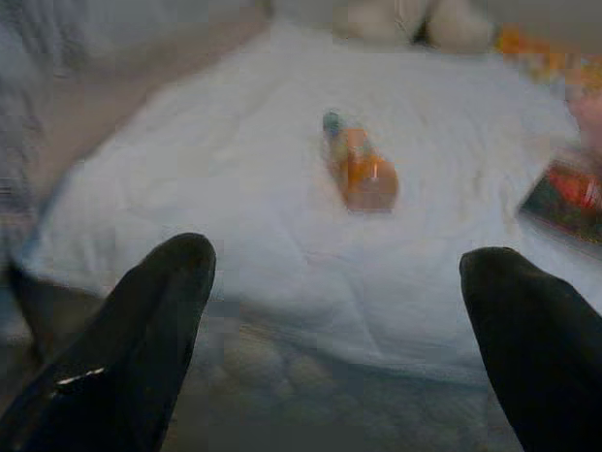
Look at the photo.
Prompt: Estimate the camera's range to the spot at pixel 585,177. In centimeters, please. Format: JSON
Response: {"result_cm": 52.7}

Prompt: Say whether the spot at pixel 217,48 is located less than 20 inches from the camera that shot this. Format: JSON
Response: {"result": false}

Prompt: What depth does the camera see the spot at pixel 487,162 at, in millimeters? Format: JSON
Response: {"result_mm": 555}

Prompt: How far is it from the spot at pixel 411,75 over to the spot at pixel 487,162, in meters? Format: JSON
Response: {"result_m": 0.420}

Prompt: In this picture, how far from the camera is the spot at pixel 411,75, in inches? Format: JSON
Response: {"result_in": 35.0}

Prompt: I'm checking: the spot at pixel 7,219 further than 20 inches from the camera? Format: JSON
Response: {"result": false}

